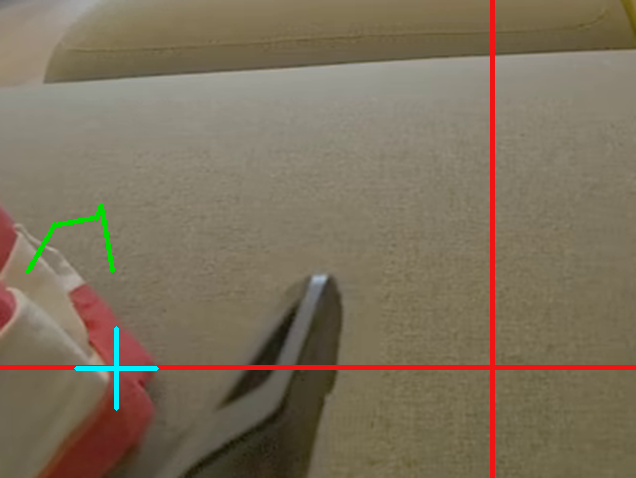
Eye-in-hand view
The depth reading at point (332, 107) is 44.4 centimeters.
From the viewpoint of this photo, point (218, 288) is 31.7 centimeters away.
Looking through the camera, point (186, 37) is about 75.6 centimeters away.
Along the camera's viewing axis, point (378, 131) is 40.8 centimeters out.
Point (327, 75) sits 49.8 centimeters from the camera.
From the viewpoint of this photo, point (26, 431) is 21.8 centimeters away.
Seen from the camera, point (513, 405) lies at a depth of 24.3 centimeters.
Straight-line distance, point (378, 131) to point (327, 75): 10.5 centimeters.
